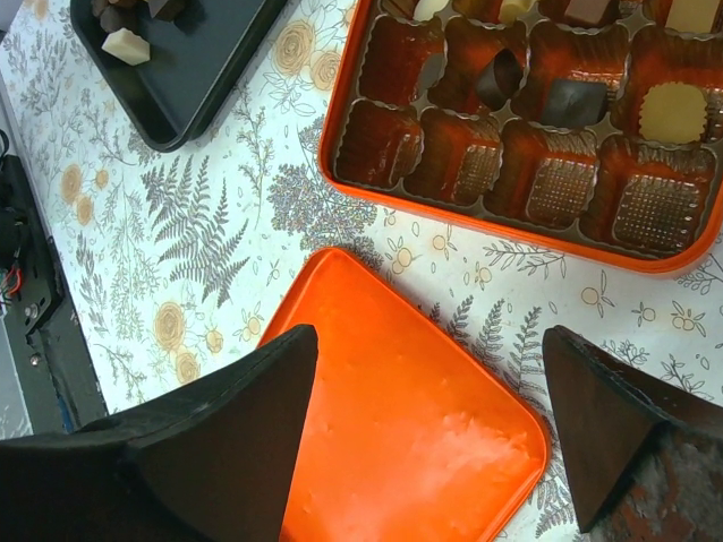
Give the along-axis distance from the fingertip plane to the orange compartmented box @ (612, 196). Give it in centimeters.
Approx. 9.1 cm.
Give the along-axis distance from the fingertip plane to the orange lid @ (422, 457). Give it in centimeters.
Approx. 1.5 cm.
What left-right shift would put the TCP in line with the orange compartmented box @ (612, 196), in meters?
For the orange compartmented box @ (612, 196): 0.084 m right.
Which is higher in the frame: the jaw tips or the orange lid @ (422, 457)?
In the frame, the jaw tips appear higher than the orange lid @ (422, 457).
